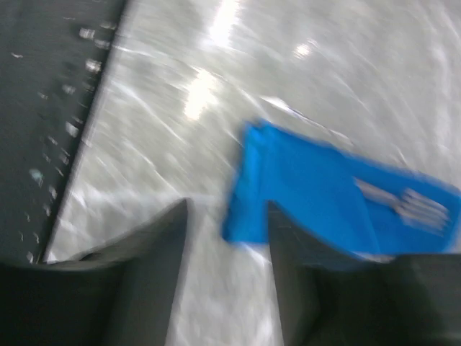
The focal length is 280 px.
The separation between the fingertips and the metal fork at pixel (416, 209) measures 22 cm.
